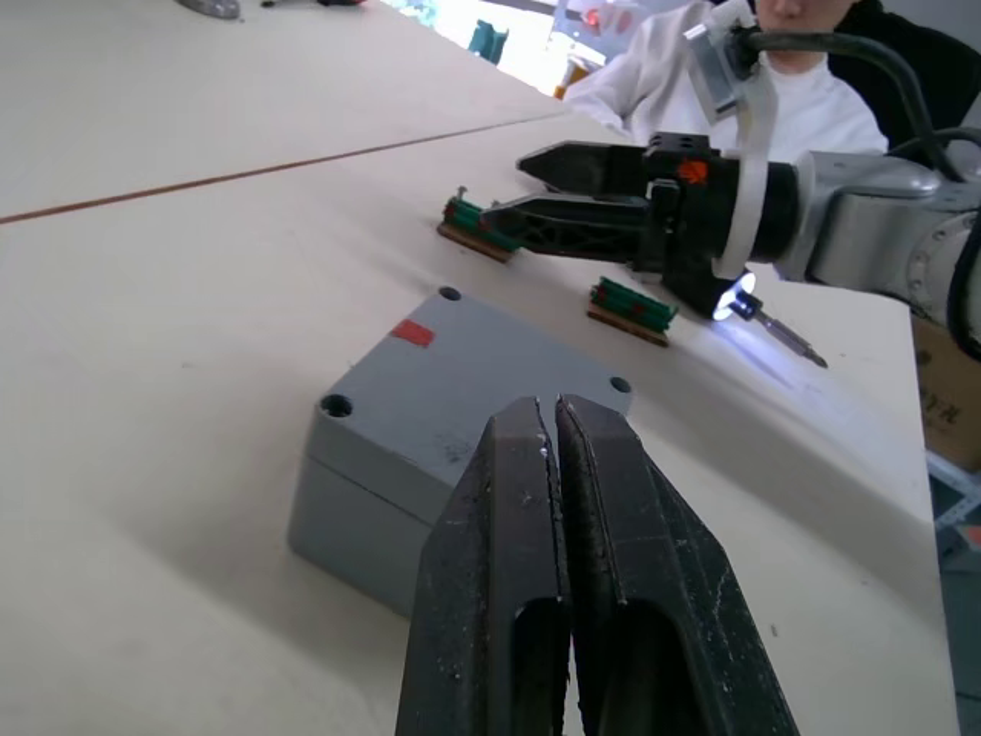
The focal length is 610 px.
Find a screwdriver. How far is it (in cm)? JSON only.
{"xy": [744, 305], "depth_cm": 38.8}
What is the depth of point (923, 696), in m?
0.22
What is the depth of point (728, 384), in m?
0.34
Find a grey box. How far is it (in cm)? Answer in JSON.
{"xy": [396, 430], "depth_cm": 14.3}
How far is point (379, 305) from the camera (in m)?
0.27
